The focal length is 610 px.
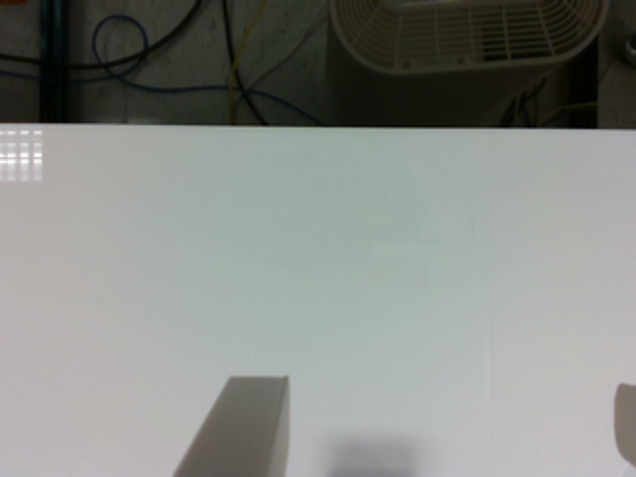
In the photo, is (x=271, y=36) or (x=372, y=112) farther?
(x=271, y=36)

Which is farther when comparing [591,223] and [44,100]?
[44,100]

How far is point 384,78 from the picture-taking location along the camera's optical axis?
906 millimetres

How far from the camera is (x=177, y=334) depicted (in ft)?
1.245

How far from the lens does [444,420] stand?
1.249ft

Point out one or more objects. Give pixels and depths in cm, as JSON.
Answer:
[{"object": "beige basket", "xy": [466, 34], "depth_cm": 89.0}]

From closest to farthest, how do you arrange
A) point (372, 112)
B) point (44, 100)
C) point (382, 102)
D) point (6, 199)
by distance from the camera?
1. point (6, 199)
2. point (382, 102)
3. point (372, 112)
4. point (44, 100)

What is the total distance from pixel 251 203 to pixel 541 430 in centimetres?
22.8

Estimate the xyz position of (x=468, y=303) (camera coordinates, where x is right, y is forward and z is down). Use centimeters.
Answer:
(9.2, 38.0, 4.1)

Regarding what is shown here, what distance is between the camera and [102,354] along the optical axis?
37.9cm

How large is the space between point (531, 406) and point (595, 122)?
109.8 centimetres

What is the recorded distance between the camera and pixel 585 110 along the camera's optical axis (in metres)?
1.328

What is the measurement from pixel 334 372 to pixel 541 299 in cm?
13.6

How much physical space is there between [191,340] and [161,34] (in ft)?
3.565

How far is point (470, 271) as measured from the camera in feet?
1.247

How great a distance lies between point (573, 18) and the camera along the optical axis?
88.8cm

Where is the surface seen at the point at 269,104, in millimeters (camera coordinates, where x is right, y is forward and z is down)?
(-108, 1311, -285)

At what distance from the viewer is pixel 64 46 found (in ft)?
4.253
